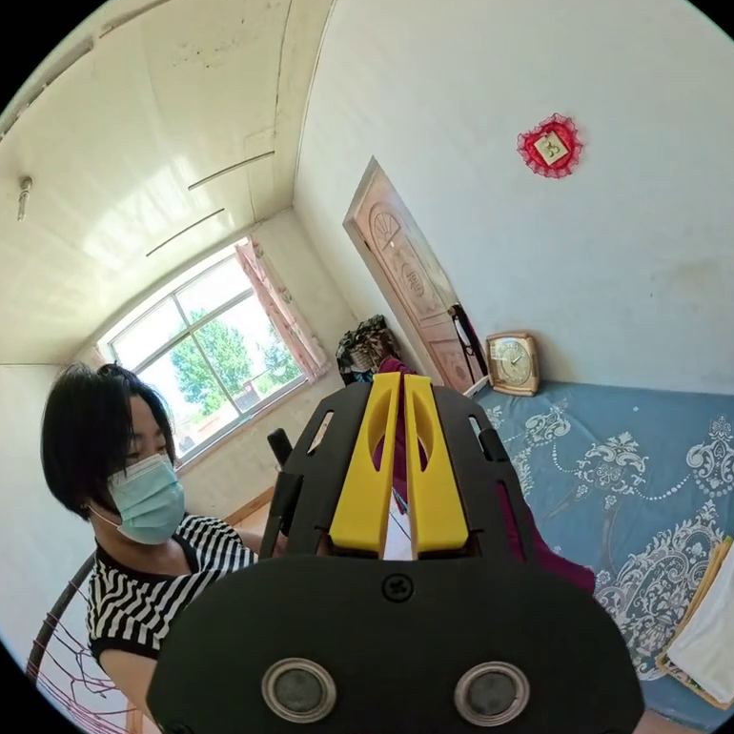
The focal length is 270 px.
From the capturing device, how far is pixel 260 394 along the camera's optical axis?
3699 mm

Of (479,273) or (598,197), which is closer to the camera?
(598,197)

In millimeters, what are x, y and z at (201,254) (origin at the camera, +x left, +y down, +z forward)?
(2519, -1720, 3474)

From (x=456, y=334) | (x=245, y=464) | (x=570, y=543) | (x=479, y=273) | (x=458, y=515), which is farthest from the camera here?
(x=245, y=464)

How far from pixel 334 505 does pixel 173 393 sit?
4.435 metres

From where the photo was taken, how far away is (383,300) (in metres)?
2.869

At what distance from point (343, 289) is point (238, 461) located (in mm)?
2818

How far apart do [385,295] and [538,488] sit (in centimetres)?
239.8

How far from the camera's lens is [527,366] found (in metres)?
1.341

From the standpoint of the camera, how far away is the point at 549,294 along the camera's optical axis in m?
1.105

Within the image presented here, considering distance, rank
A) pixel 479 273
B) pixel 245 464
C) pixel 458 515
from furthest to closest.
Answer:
1. pixel 245 464
2. pixel 479 273
3. pixel 458 515

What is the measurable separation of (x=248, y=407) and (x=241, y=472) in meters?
0.916

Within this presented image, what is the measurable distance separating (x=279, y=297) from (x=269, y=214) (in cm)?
147.2

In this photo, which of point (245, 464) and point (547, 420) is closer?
point (547, 420)

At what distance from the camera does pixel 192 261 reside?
11.258 feet

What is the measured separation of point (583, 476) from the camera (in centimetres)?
69.9

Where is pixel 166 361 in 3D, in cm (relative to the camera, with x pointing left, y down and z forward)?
(304.6, -12.6, 344.8)

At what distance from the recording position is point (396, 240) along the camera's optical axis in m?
2.235

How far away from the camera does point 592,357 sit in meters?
1.014

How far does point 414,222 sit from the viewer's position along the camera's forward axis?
72.41 inches

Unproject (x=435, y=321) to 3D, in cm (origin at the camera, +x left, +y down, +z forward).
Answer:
(-61.8, -41.9, 237.4)

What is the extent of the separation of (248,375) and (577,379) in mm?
3810

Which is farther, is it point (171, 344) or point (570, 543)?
point (171, 344)
